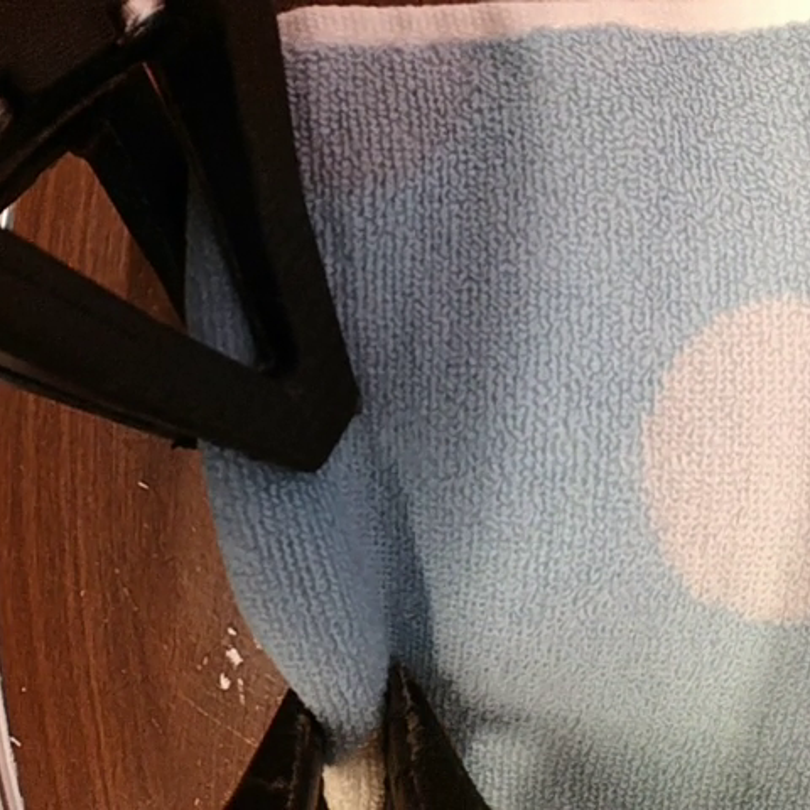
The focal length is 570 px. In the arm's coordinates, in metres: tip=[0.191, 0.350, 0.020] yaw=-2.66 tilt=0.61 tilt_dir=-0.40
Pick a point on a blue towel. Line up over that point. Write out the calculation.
Blue towel: at (594, 505)
Spot straight below the gripper: (355, 708)
Offset right in the picture ~ 0.038 m
Offset up in the picture ~ 0.039 m
Picture right, in the arm's axes = (cos(yaw), sin(yaw)) = (cos(-2.66), sin(-2.66)) = (-0.886, -0.463)
Picture up, in the arm's axes = (-sin(yaw), cos(yaw)) = (0.463, -0.886)
Move = offset right * picture right + offset up * picture up = 0.038 * (-0.886, -0.463) + 0.039 * (0.463, -0.886) = (-0.016, -0.052) m
Goal = tip + move = (0.191, 0.350) + (-0.016, -0.052) = (0.175, 0.298) m
Distance to move = sqrt((-0.016)**2 + (-0.052)**2) = 0.054 m
Already lined up (within 0.02 m)? 0.054 >= 0.02, so no
